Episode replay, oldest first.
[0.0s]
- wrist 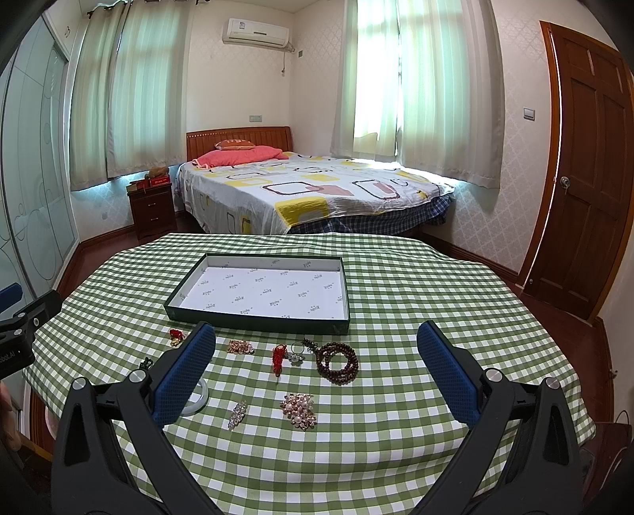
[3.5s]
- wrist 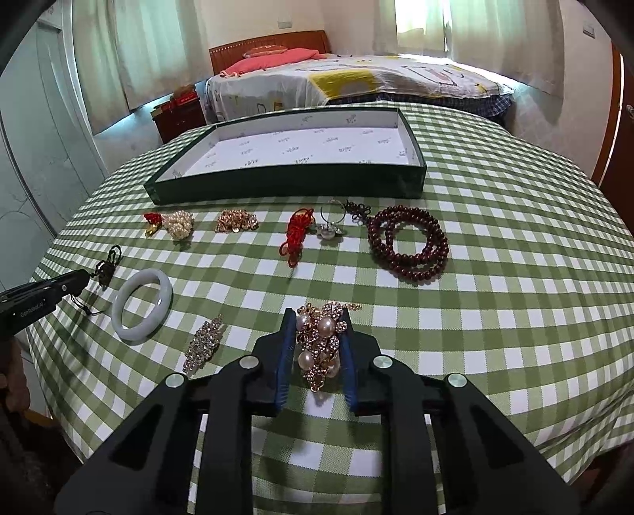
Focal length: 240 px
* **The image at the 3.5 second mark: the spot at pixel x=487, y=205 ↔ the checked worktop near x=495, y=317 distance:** 13 cm.
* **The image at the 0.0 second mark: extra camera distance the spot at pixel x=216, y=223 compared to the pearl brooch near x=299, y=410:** 109 cm.
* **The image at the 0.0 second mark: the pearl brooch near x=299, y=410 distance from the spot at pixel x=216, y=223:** 129 cm.
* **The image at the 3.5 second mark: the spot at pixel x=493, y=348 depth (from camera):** 11 cm.
